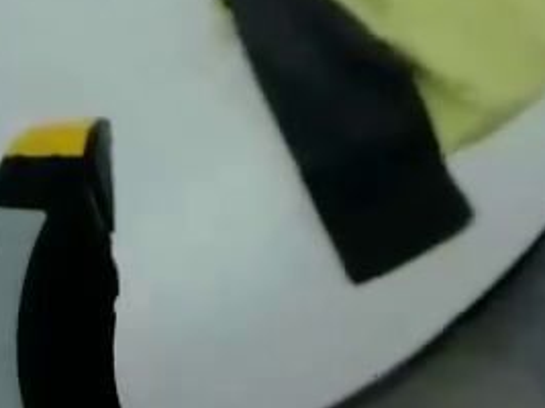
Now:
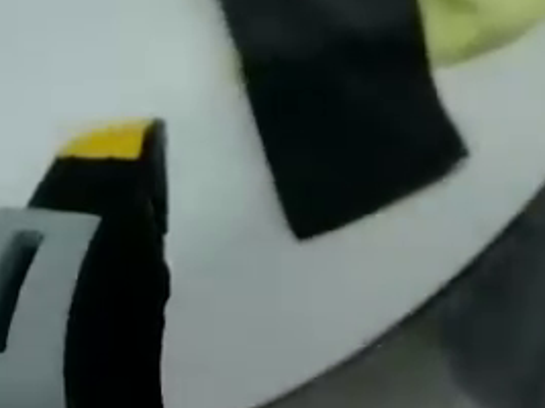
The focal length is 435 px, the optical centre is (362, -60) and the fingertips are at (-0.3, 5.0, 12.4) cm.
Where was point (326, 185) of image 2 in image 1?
[372, 244]
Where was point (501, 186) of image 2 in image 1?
[506, 234]
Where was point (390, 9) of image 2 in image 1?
[405, 122]
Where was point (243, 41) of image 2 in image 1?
[302, 163]
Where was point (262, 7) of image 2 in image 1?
[313, 143]
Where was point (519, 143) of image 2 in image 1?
[520, 202]
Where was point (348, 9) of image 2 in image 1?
[373, 128]
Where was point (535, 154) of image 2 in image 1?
[535, 208]
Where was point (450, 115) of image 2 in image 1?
[460, 188]
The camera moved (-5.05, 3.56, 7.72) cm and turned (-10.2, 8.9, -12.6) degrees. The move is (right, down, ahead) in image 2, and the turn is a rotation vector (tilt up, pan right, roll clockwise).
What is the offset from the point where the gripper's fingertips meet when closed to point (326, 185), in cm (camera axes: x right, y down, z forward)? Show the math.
Match in image 1: (372, 244)
Lens distortion: too large to triangulate
Depth by eye ≈ 15.9 cm
Right of the camera ≈ -1.5 cm
Down from the camera ≈ 10.1 cm
From the fingertips = (right, down, depth) - fingertips = (-1.5, 10.1, 15.9) - (-0.3, 5.0, 12.4) = (-1.2, 5.1, 3.5) cm
If I closed now, would that point be between the fingertips? no
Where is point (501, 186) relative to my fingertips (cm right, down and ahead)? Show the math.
Match in image 1: (506, 234)
Lens distortion: significant, but it mostly cancels in the depth
Corrected for the turn = (506, 234) rotated by (10.2, -8.9, 12.6) degrees = (374, 141)
Parallax in x = 374 - 501 = -127 px
Pixels from centre = 374 - 362 = 12 px
Depth = (focal length × move right - pixels from centre × move ahead) / parallax = (435 × (-5.05) - 12 × 7.72) / (-127) = (-2196.75 - 92.64) / (-127) = -2289.39 / (-127) = 18.0 cm
Right of the camera ≈ 6.8 cm
Down from the camera ≈ 12.0 cm
From the fingertips = (right, down, depth) - fingertips = (6.8, 12.0, 18.0) - (-0.3, 5.0, 12.4) = (7.1, 7.0, 5.6) cm
If I closed now, would that point be between the fingertips? no
